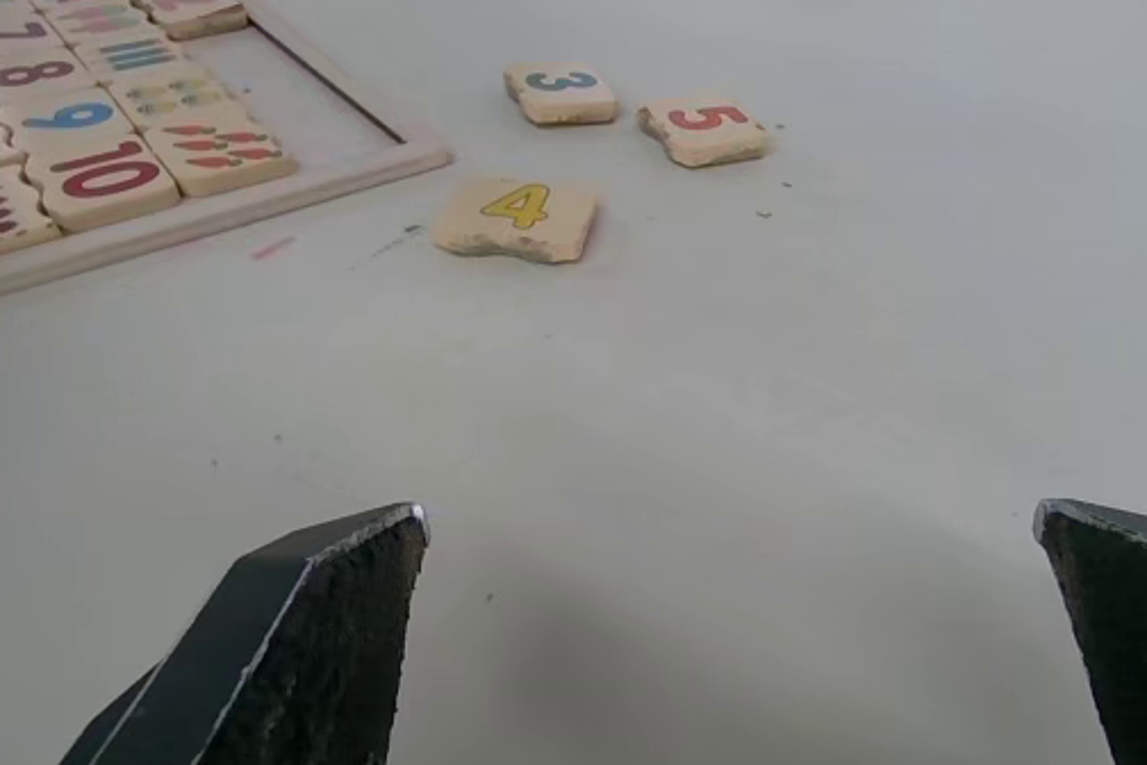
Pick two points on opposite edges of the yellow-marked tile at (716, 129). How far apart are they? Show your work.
Real size ≈ 2.9 cm
Opposite edges: (653, 136), (760, 125)
Apparent size = √((760 - 653)² + (136 - 125)²) = 108 px
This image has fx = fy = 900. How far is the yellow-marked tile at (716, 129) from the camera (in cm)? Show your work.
Distance = focal length × real size / apparent size = 900 × 2.9 / 108 = 24.2 cm
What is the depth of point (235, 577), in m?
0.072
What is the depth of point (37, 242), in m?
0.196
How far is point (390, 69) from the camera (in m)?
0.273
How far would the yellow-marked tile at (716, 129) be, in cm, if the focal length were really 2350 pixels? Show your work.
Distance = focal length × real size / apparent size = 2350 × 2.9 / 108 = 63.1 cm
